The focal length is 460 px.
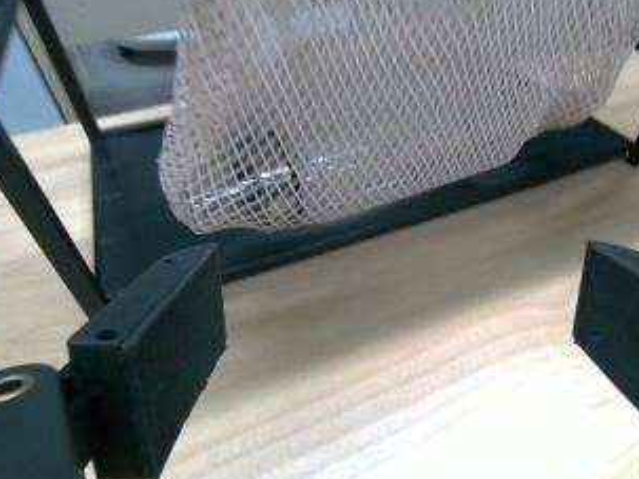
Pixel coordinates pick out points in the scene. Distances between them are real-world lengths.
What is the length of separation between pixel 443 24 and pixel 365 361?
0.543ft

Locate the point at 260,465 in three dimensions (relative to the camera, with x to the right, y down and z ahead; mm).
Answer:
(-25, 98, 200)

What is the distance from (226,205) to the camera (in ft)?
0.749

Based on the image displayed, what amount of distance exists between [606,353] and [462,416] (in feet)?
0.455

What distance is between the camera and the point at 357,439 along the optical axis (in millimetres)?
205

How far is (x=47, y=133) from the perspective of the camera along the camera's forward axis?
1.356 ft

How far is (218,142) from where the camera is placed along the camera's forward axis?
0.207 meters

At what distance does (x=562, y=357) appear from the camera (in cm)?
22.7

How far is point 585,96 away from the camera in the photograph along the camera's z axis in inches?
10.44

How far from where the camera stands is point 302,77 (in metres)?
0.196

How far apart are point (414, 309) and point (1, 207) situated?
0.298 meters

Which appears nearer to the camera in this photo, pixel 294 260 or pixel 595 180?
pixel 294 260

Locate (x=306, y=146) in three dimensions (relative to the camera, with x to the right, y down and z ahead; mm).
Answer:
(-6, -44, 218)

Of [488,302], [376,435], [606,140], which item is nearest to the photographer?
[376,435]

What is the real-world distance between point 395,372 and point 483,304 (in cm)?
6.8

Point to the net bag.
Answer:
(401, 83)

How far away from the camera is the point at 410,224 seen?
299 mm

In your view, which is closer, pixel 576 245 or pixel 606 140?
pixel 576 245
